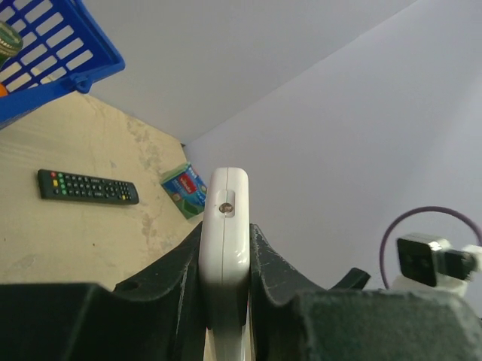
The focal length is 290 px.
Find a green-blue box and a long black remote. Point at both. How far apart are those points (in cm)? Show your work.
Green-blue box: at (186, 189), depth ≈ 72.5 cm
Long black remote: at (88, 188), depth ≈ 48.3 cm
Difference in the image plane ≈ 11.4 cm
Depth difference = 72.5 - 48.3 = 24.2 cm
Straight-line distance = √(difference in the image plane² + depth difference²) = √(11.4² + 24.2²) = 26.8 cm
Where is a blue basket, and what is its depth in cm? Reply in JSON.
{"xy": [44, 60], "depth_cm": 39.3}
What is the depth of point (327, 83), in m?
0.869
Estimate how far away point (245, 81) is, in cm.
83.7
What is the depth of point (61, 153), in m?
0.494
